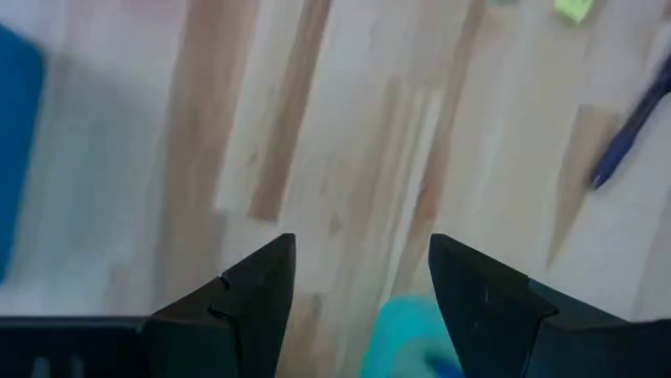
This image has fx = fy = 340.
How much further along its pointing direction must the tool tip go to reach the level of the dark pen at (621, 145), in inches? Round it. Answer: About 5 inches
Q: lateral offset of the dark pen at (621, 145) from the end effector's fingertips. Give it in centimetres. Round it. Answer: Right by 19 centimetres
